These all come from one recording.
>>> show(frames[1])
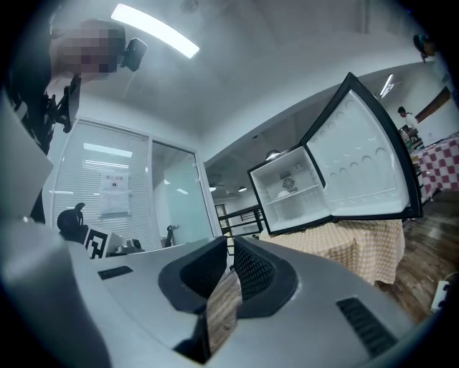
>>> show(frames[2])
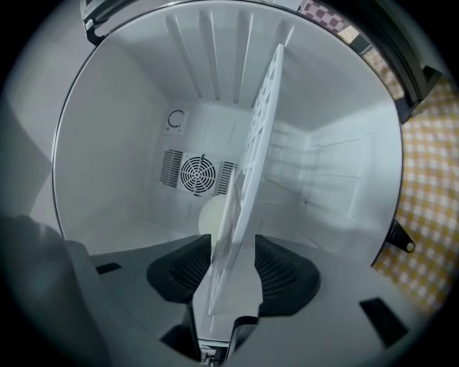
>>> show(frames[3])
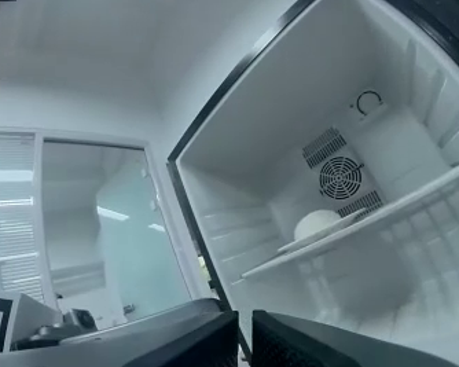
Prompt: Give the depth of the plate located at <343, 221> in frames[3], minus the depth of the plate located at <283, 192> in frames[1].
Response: -1.4 ft

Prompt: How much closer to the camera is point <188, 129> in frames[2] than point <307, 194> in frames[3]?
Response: 0.6 ft

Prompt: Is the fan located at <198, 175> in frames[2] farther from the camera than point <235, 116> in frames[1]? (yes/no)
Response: no

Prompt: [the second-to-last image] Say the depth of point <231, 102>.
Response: 0.7 ft

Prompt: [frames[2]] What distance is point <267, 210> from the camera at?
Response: 0.8 ft

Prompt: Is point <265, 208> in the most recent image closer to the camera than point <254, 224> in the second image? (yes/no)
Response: no

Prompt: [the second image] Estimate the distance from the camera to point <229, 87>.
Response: 0.5 ft

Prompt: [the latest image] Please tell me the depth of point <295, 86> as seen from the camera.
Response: 1.0 ft

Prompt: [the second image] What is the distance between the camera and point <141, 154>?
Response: 0.6 ft

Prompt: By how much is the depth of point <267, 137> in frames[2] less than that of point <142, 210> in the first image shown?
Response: 3.1 ft

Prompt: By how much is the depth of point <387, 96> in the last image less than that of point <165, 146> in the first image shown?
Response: 4.5 ft

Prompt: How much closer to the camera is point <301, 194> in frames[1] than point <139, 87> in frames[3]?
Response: 5.1 ft

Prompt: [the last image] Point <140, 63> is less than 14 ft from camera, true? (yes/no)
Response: yes

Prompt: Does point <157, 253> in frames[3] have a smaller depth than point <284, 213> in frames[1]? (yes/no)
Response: no

